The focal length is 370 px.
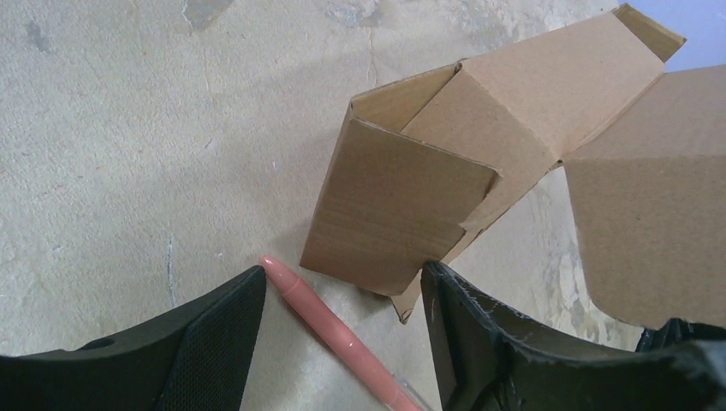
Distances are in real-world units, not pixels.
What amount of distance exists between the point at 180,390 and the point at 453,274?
93mm

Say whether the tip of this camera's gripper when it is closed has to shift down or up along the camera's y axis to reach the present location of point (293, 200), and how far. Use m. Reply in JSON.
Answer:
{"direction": "up", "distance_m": 0.027}

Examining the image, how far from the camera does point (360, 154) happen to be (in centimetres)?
11.2

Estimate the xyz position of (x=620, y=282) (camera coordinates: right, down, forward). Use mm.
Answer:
(66, 20, 96)

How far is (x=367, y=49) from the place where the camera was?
0.216 metres

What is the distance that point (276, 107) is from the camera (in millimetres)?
175

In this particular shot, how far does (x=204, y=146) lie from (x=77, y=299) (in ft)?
0.229

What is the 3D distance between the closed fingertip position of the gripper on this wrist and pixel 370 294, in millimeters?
43

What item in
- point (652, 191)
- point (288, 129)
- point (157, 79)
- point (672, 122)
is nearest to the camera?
point (652, 191)

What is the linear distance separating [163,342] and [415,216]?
0.082 metres

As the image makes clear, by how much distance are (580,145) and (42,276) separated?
0.183 m

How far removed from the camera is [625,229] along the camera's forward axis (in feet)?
0.326

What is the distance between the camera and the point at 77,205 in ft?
0.409

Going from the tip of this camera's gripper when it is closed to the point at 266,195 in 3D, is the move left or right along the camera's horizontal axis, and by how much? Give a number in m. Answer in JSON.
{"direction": "left", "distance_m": 0.038}

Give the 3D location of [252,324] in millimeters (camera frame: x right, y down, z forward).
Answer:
(-41, 42, 131)

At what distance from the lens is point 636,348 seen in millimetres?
348

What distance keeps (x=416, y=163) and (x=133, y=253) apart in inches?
4.13

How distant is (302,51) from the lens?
7.45 inches

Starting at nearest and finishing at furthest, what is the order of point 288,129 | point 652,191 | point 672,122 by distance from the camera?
point 652,191 → point 672,122 → point 288,129

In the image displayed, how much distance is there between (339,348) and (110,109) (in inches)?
5.22

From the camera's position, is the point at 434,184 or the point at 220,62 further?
the point at 220,62

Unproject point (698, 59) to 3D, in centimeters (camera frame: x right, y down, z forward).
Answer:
(45.9, -20.5, 50.8)

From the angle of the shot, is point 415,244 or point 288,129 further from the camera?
point 288,129

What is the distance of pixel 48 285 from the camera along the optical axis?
11.7 centimetres

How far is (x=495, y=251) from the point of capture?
0.250 metres

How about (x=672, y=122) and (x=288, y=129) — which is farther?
(x=288, y=129)

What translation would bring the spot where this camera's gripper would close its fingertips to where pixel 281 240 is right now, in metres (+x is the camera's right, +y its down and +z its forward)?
(-0.031, -0.010, 0.016)
